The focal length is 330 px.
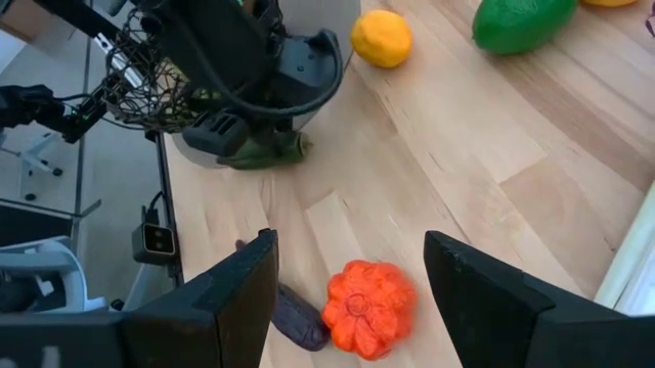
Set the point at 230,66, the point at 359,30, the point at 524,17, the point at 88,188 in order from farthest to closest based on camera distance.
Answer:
the point at 88,188 > the point at 359,30 > the point at 524,17 > the point at 230,66

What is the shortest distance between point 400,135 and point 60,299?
125.1cm

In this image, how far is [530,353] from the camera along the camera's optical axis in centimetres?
6.0

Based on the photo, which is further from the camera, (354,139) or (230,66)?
(354,139)

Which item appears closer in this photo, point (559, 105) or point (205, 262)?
point (559, 105)

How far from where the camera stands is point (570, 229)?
254mm

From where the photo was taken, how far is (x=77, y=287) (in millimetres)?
1112

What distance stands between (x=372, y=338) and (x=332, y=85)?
0.21 m

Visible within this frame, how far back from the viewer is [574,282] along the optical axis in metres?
0.24

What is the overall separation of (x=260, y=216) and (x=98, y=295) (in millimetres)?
1981

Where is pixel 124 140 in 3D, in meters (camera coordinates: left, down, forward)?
(1.419, -0.330, 2.340)

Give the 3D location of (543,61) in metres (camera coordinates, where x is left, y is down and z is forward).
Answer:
(-0.205, -0.117, 0.305)

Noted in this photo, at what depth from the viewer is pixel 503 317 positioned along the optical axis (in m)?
0.07

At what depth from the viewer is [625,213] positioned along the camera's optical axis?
0.791 feet

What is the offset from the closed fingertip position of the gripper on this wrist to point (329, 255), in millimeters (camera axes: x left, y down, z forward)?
(5, 53, 238)

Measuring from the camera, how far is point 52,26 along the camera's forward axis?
4.05 m

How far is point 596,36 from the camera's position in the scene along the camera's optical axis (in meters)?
0.29

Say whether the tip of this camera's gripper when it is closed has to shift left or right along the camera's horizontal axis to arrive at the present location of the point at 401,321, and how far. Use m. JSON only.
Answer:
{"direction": "right", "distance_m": 0.049}

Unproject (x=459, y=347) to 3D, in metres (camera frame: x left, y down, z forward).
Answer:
(-0.035, 0.042, 0.085)

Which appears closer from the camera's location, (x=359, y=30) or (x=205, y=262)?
(x=359, y=30)

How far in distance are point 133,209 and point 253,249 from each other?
2.22 m

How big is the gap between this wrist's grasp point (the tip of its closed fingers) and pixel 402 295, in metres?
0.17

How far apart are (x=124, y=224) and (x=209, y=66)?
211.8 centimetres

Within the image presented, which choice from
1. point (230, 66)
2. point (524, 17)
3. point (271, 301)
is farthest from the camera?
point (524, 17)

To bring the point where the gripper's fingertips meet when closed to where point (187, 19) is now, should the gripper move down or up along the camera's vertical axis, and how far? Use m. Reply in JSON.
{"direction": "up", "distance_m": 0.119}

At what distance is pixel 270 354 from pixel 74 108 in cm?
72.5

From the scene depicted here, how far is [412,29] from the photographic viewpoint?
39.2 cm
